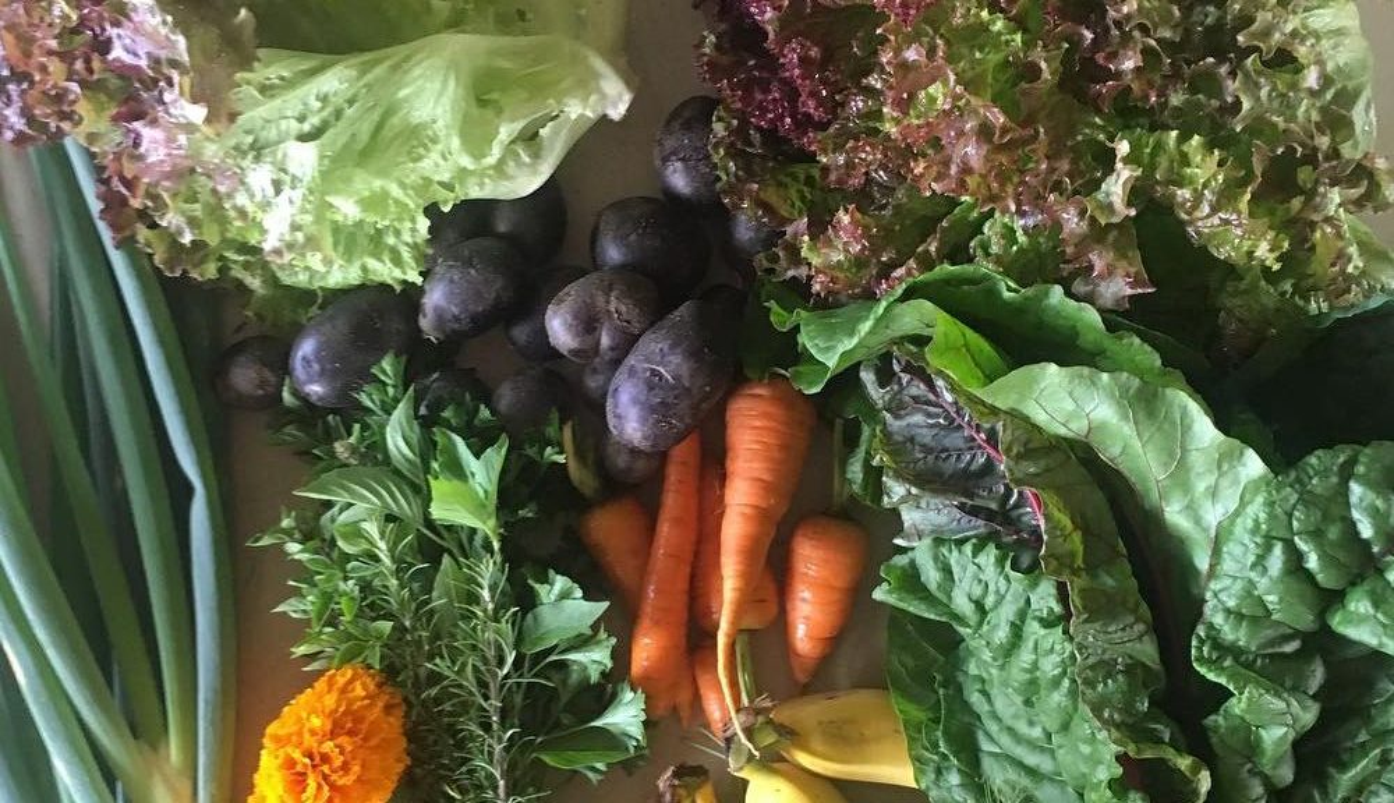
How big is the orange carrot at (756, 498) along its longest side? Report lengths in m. Approx. 0.169 meters
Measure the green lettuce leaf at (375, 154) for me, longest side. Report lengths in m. Approx. 0.213 meters
